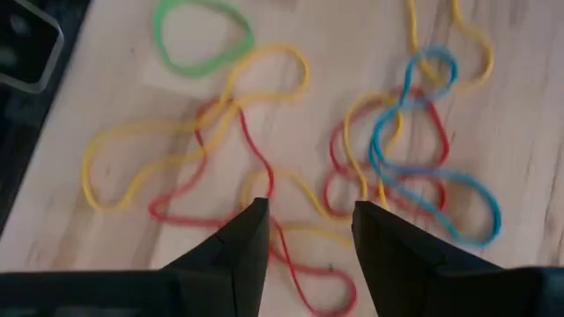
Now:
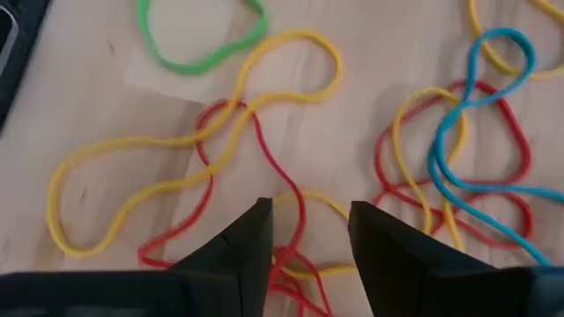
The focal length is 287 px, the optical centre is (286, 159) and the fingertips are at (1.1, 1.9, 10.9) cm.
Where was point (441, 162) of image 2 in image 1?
[377, 150]
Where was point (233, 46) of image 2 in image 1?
[226, 55]
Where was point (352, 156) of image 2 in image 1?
[312, 143]
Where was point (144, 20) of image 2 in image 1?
[158, 32]
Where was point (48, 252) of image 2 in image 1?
[83, 204]
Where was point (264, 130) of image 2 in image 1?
[248, 122]
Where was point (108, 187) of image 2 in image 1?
[128, 160]
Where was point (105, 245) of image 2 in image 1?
[124, 203]
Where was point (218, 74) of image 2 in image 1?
[214, 77]
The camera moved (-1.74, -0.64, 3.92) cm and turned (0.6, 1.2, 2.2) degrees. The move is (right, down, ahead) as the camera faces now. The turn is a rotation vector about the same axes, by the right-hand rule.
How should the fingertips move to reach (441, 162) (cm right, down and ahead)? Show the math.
Same point in image 1: (377, 150)
Lens distortion: small
Corrected for the turn = (377, 150) rotated by (-0.6, -1.2, -2.2) degrees = (370, 150)
Shift in x = 370 - 441 = -71 px
Pixels from centre = 370 - 286 = 84 px
Depth = (focal length × move right - pixels from centre × move ahead) / shift = (287 × (-1.74) - 84 × 3.92) / (-71) = (-499.38 - 329.28) / (-71) = -828.66 / (-71) = 11.7 cm
Right of the camera = (x - centre x) × depth / focal length = (441 - 286) × 11.7 / 287 = 6.3 cm
Down from the camera = (y - centre y) × depth / focal length = (162 - 159) × 11.7 / 287 = 0.1 cm
Offset = (right, down, depth) - fingertips = (6.3, 0.1, 11.7) - (1.1, 1.9, 10.9) = (5.2, -1.8, 0.8) cm
If I closed now, would that point be between the fingertips? no
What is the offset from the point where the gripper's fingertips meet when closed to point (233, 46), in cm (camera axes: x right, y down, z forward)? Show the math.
Same point in image 1: (226, 55)
Lens distortion: small
Corrected for the turn = (226, 55) rotated by (-0.6, -1.2, -2.2) degrees = (216, 60)
Shift in x = 216 - 233 = -17 px
Pixels from centre = 216 - 286 = -70 px
Depth = (focal length × move right - pixels from centre × move ahead) / shift = (287 × (-1.74) - (-70) × 3.92) / (-17) = (-499.38 - (-274.4)) / (-17) = -224.98 / (-17) = 13.2 cm
Right of the camera = (x - centre x) × depth / focal length = (233 - 286) × 13.2 / 287 = -2.4 cm
Down from the camera = (y - centre y) × depth / focal length = (46 - 159) × 13.2 / 287 = -5.2 cm
Offset = (right, down, depth) - fingertips = (-2.4, -5.2, 13.2) - (1.1, 1.9, 10.9) = (-3.5, -7.1, 2.3) cm
If I closed now, would that point be between the fingertips? no
